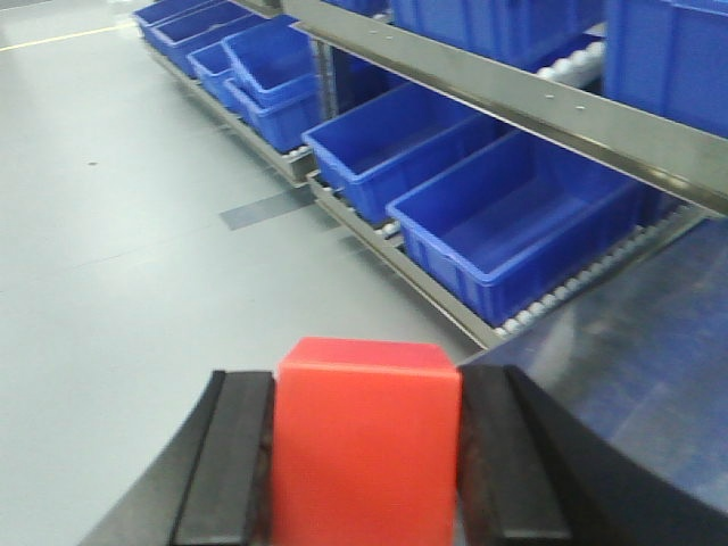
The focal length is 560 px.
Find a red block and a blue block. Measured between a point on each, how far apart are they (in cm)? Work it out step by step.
Red block: at (367, 410), depth ≈ 10.1 cm
Blue block: at (509, 222), depth ≈ 135.5 cm
Offset in the image plane ≈ 36.1 cm
Depth offset = 135.5 - 10.1 = 125.4 cm
Distance = √(offset in the image plane² + depth offset²) = √(36.1² + 125.4²) = 130.5 cm
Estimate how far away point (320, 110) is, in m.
1.81
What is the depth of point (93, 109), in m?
2.69
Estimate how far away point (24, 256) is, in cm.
180.2
